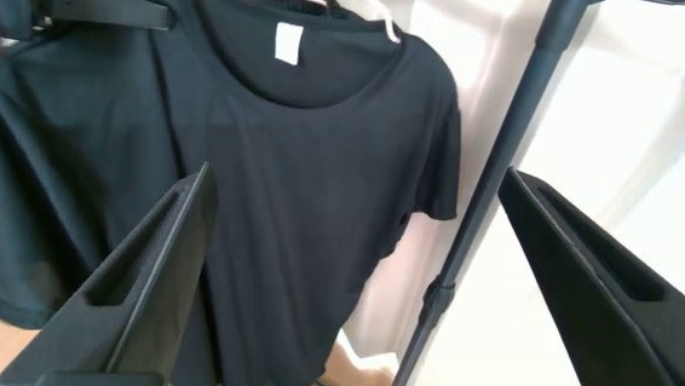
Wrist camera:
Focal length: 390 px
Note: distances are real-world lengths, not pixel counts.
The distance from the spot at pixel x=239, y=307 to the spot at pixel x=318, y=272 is 120 mm.
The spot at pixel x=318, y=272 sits 540 mm from the camera.
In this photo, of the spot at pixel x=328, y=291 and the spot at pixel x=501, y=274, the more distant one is the spot at pixel x=501, y=274.
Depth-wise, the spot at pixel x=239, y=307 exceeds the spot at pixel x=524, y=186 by 383 mm.
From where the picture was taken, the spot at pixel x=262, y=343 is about 587 mm away.
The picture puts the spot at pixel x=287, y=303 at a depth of 539 mm.
